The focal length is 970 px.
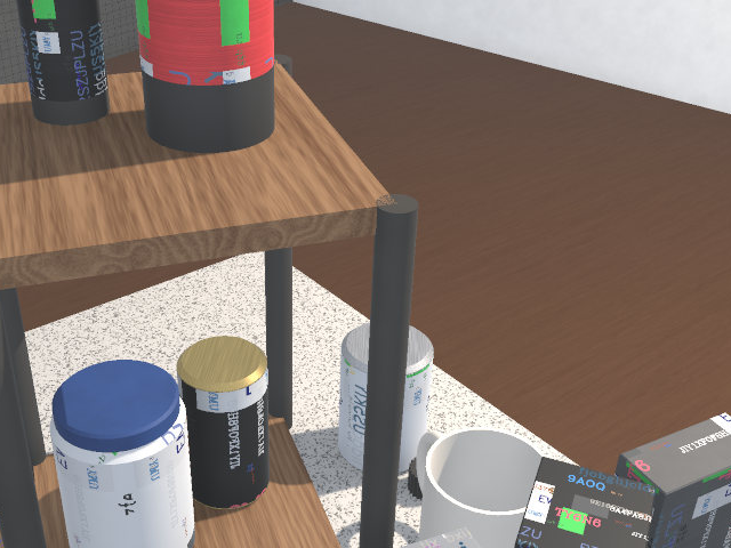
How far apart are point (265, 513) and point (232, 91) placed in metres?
0.353

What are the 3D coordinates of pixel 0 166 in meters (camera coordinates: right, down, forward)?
(-0.198, -0.059, 0.519)

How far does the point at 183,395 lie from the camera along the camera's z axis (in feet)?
2.279

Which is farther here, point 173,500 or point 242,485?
point 242,485

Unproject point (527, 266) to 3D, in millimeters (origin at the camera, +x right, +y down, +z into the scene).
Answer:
(390, -18, 2361)

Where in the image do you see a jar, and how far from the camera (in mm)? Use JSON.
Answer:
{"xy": [123, 458], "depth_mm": 608}

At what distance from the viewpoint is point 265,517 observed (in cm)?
73.6

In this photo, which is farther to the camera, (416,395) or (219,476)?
(416,395)

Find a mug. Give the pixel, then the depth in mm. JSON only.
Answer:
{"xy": [475, 482], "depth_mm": 726}

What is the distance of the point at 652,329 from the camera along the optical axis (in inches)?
84.64

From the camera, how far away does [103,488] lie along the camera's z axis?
61.6 cm

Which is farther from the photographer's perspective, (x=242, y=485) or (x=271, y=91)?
(x=242, y=485)

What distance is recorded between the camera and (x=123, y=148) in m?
0.544

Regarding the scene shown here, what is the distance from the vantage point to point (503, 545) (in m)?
0.643

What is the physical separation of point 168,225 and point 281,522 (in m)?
0.339

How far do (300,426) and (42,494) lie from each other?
0.225 m

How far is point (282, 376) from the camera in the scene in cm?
81.4

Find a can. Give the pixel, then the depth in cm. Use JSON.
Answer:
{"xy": [226, 420], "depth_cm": 69.1}

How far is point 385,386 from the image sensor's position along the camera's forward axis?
21.49 inches

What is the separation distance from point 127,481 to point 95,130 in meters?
0.223
